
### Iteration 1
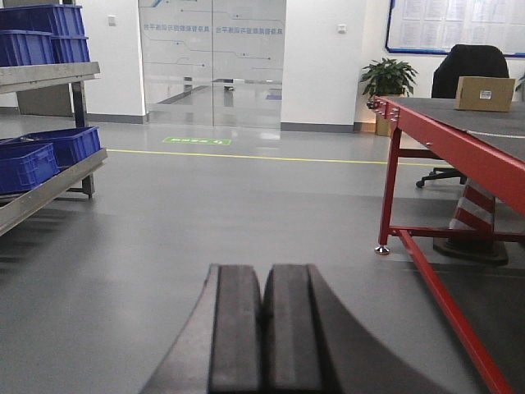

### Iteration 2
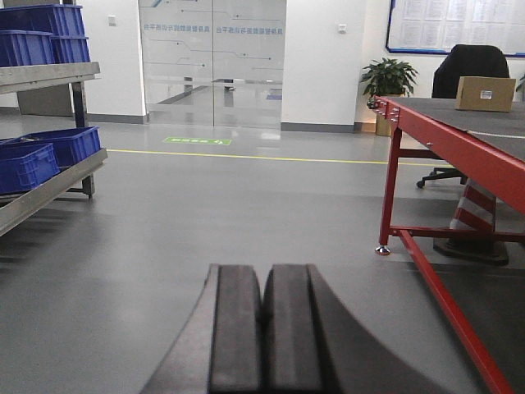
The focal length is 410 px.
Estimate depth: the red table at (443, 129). 1.40m
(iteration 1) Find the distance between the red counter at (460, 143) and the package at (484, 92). 0.80m
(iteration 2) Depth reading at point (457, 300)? 1.75m
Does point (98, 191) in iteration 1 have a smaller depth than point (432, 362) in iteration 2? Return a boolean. false
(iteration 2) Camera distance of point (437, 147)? 1.44m
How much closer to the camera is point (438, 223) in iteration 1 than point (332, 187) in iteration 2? 0.58m
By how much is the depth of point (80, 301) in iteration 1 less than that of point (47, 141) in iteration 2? 0.57m
